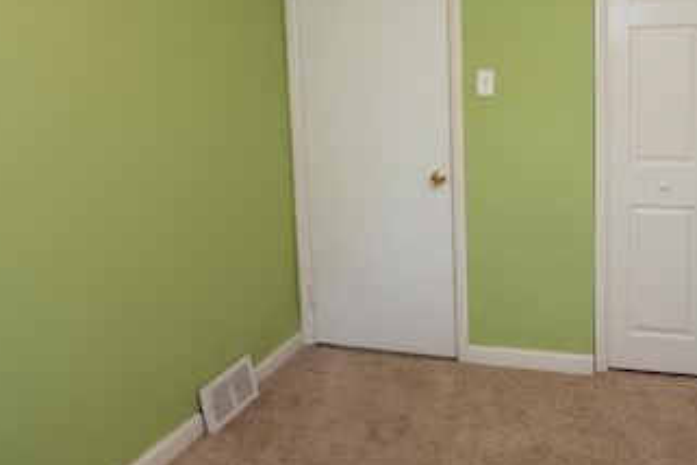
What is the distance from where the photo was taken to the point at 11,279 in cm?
182

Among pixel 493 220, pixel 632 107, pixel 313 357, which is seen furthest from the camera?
pixel 313 357

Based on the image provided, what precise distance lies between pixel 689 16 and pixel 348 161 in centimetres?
168

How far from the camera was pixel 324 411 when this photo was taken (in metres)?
2.52

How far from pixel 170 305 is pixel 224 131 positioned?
2.28 ft

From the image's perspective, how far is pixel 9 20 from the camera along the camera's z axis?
169 cm

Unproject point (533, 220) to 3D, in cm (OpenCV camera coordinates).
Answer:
(84, -5, 242)

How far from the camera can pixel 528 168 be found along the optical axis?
2.37 meters

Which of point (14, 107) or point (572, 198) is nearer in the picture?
point (14, 107)

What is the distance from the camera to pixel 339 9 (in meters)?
2.56

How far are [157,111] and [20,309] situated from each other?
2.37 ft

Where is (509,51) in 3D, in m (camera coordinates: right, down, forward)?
(0.70, -0.79, 2.26)

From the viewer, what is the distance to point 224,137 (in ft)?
8.05

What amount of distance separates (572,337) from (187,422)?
1588 millimetres

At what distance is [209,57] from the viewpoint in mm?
2320

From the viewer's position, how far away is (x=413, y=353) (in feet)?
9.39

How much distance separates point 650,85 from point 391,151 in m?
1.21

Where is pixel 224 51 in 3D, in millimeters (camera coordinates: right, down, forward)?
(-487, -761, 2388)

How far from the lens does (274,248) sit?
9.34 feet

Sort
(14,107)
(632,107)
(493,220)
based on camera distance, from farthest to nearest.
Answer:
(493,220) > (632,107) > (14,107)

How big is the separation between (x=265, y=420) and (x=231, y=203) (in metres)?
0.89

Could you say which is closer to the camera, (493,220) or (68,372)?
(68,372)

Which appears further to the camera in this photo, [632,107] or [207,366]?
[207,366]
